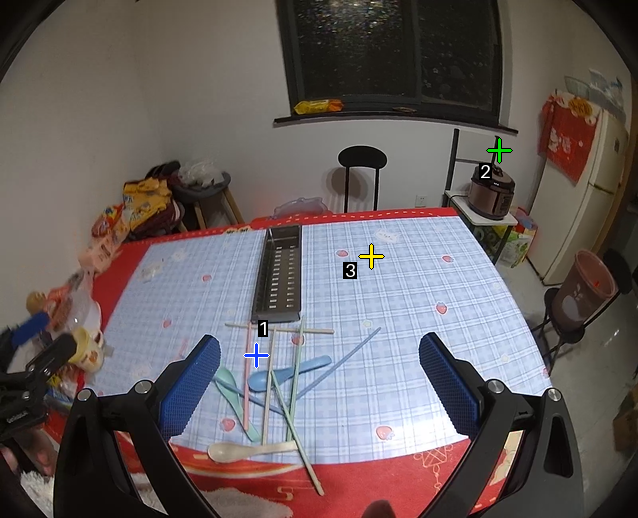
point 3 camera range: 593 mm
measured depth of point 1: 430 mm
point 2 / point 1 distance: 1822 mm
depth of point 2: 1195 mm
